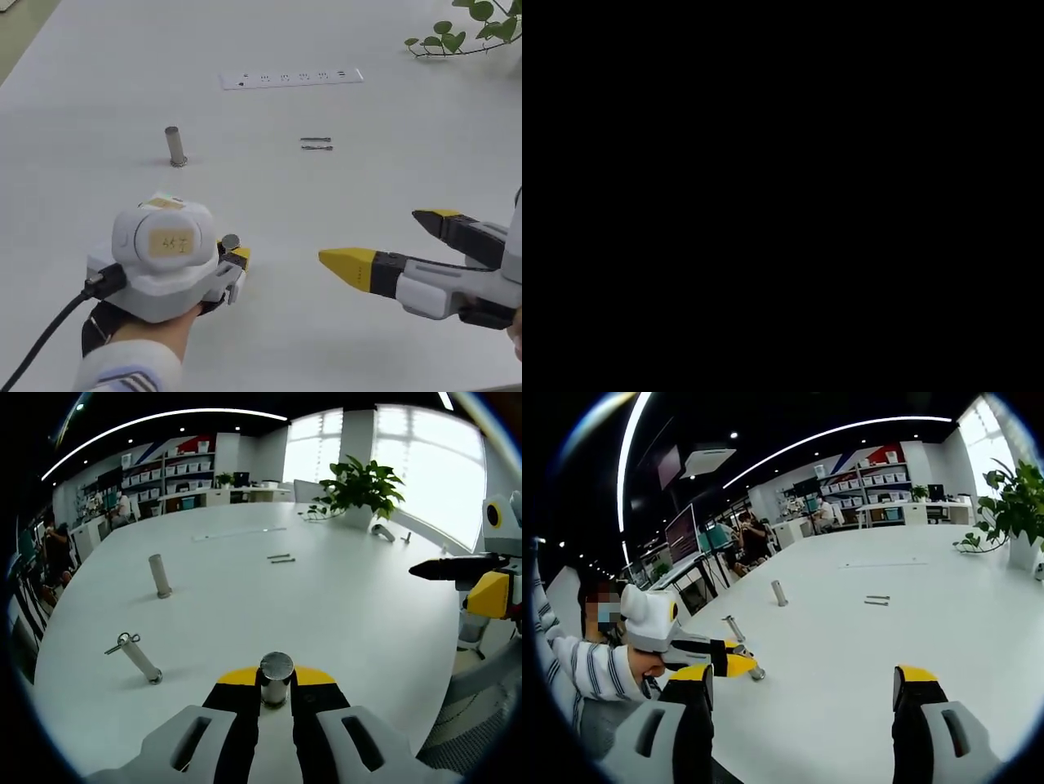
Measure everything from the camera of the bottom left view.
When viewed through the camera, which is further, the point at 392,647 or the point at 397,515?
the point at 397,515

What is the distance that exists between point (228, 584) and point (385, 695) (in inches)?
10.31

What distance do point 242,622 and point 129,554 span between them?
405 mm

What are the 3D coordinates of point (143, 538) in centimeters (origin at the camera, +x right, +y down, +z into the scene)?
(-43.9, -18.1, 44.7)

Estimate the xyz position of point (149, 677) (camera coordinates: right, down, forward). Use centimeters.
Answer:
(-11.8, 8.2, 11.9)

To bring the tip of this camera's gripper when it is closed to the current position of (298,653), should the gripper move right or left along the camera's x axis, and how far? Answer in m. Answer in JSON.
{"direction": "right", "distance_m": 0.023}

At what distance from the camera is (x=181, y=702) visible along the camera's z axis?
11.8cm

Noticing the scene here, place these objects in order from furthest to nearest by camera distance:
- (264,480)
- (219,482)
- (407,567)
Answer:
1. (264,480)
2. (219,482)
3. (407,567)

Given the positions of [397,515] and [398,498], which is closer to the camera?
[398,498]

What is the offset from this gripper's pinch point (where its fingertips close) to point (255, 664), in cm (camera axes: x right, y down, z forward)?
(-2.1, 1.4, 4.6)

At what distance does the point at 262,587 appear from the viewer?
0.267 meters

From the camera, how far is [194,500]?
151.66 inches

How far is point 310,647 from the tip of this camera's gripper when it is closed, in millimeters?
77

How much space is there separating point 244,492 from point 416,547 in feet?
12.674

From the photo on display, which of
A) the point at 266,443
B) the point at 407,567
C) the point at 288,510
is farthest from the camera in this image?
the point at 266,443

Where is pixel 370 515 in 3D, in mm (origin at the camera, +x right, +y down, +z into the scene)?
(462, -360, 667)

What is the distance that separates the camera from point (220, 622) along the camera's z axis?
0.665 ft

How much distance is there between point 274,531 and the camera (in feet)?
1.667

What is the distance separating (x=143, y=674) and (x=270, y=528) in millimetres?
512

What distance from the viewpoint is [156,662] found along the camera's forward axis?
5.66 inches

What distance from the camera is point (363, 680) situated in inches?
5.82

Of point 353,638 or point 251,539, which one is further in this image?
point 251,539

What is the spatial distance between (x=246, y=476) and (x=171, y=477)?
7.580 feet

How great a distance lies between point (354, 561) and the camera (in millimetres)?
385

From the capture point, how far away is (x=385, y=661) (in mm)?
165

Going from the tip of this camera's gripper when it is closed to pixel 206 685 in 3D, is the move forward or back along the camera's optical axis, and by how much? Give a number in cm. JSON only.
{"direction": "forward", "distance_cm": 2.1}

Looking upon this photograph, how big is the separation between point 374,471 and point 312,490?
775mm
